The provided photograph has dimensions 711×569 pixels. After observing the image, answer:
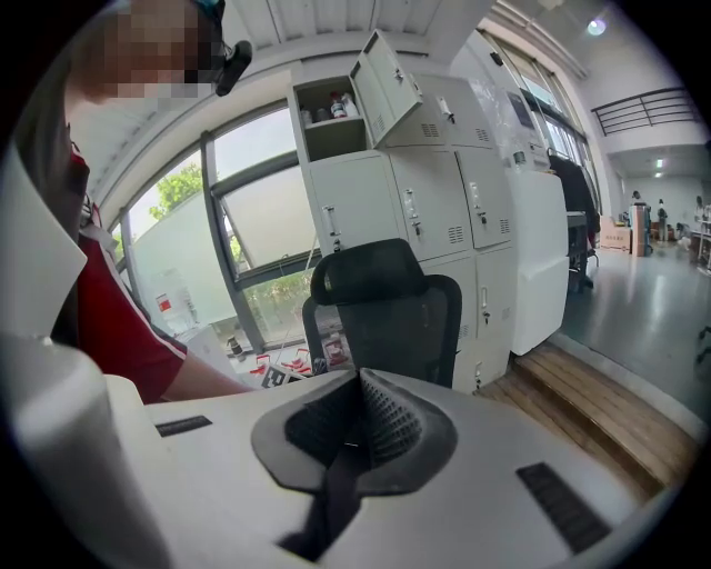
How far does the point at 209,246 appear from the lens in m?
1.215

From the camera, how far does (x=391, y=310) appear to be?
50.1cm

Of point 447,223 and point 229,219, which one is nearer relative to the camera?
point 447,223

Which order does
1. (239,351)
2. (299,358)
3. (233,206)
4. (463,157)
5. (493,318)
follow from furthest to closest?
(239,351) → (233,206) → (299,358) → (493,318) → (463,157)

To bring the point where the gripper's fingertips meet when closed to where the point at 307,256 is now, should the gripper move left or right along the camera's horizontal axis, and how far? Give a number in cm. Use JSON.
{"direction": "left", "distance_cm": 38.2}

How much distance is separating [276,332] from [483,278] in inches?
65.65

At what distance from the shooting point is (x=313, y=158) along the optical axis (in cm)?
70.9

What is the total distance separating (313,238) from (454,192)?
1089 mm

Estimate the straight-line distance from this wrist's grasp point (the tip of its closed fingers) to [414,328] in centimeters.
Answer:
41.5

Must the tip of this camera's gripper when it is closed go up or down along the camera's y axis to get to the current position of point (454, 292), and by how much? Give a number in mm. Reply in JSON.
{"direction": "up", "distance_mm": 37}

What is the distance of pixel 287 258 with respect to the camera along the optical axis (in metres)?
1.260

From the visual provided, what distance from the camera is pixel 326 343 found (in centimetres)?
58.4

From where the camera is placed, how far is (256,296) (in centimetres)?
138.4

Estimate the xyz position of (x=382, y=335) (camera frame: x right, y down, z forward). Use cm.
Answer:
(8.1, 15.1, 51.6)

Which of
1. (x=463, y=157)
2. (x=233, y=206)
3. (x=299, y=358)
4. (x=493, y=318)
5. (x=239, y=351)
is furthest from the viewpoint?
(x=239, y=351)

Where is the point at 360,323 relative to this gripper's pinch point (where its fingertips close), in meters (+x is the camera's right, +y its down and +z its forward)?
(0.018, 0.068, 0.436)

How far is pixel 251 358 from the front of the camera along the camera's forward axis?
4.536 feet

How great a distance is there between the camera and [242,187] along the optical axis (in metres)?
1.166

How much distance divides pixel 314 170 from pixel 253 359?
5.265 feet

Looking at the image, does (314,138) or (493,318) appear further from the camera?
(493,318)

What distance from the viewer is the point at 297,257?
127.2cm

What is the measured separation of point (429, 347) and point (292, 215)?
136.5 centimetres

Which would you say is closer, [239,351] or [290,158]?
[290,158]

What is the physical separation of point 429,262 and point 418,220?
0.552ft

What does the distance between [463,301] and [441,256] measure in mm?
241

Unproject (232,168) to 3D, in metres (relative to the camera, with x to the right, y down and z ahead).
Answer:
(-1.115, -1.068, 1.119)

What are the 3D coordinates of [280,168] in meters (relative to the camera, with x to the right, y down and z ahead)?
(-0.626, -0.974, 1.141)
